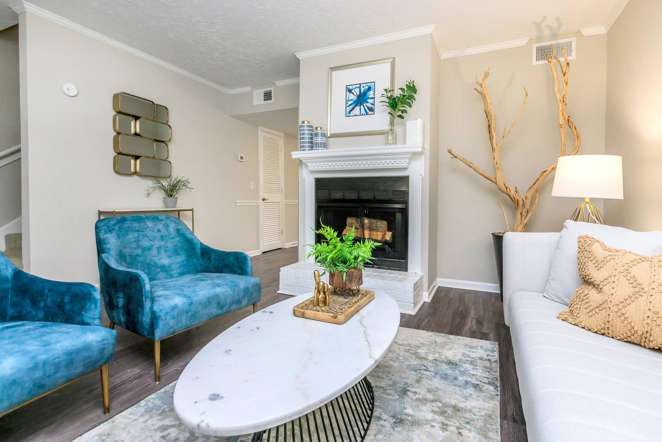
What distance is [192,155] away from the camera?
440 centimetres

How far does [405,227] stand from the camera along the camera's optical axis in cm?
326

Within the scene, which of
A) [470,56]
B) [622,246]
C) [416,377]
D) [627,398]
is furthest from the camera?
[470,56]

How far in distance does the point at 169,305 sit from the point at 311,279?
62.7 inches

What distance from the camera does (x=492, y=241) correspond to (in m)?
3.50

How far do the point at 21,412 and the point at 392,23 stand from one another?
11.8 feet

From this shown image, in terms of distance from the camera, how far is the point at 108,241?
2.06 meters

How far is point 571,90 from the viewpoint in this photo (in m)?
3.22

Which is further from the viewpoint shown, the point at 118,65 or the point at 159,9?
the point at 118,65

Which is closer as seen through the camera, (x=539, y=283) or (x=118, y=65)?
(x=539, y=283)

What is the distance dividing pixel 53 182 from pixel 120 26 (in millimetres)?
1564

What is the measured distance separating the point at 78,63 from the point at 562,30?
180 inches

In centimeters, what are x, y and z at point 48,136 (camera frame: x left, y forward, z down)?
(248, 297, -74)

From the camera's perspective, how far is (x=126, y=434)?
1338mm

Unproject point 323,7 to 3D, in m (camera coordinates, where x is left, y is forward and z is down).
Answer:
(0.06, 2.81, -1.77)

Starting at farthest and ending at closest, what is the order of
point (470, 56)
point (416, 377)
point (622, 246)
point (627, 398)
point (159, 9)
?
1. point (470, 56)
2. point (159, 9)
3. point (416, 377)
4. point (622, 246)
5. point (627, 398)

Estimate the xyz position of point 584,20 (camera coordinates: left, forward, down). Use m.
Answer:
(-2.25, 3.00, -1.77)

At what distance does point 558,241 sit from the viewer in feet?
6.07

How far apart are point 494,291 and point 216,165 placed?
385cm

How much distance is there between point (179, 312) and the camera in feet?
5.96

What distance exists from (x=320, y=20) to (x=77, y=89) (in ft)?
7.73

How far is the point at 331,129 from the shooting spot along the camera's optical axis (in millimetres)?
3568

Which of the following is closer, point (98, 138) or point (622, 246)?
point (622, 246)
